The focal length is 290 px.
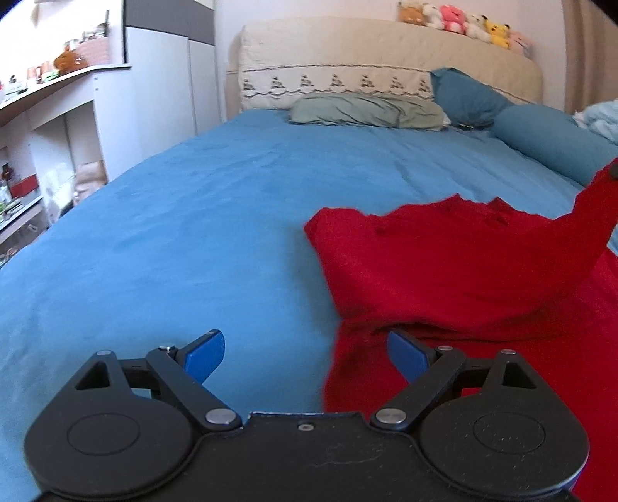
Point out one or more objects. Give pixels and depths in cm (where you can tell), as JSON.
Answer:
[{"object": "blue bed", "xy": [193, 232], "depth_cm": 28.1}, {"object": "blue pillow", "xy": [467, 97], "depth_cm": 102.6}, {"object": "cream headboard", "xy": [386, 58], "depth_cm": 109.7}, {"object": "green pillow", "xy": [367, 110], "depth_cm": 94.1}, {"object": "blue bolster", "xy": [552, 143]}, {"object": "red knit garment", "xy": [456, 270], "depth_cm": 21.7}]

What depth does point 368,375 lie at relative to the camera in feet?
0.48

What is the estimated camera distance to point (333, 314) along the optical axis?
18.9 cm

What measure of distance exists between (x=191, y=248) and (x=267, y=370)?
0.16 meters

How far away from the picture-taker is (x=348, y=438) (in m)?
0.05

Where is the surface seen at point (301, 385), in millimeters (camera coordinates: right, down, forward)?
(-3, 67, 143)

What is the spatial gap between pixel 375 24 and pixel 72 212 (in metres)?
1.50

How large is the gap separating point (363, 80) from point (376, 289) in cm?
136.0

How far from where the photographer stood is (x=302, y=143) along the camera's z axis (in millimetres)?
630

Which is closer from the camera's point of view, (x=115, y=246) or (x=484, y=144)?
(x=115, y=246)

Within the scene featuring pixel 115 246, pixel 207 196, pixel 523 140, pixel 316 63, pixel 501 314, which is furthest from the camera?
pixel 316 63

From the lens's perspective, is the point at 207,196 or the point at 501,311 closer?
the point at 501,311

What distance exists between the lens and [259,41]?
3.603 feet

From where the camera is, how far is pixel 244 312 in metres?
0.19

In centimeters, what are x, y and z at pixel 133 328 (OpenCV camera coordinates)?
(-12.5, 4.7, 17.1)

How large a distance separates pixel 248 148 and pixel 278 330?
0.53 metres

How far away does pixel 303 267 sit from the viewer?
0.758 feet

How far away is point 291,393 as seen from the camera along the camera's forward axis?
139 mm
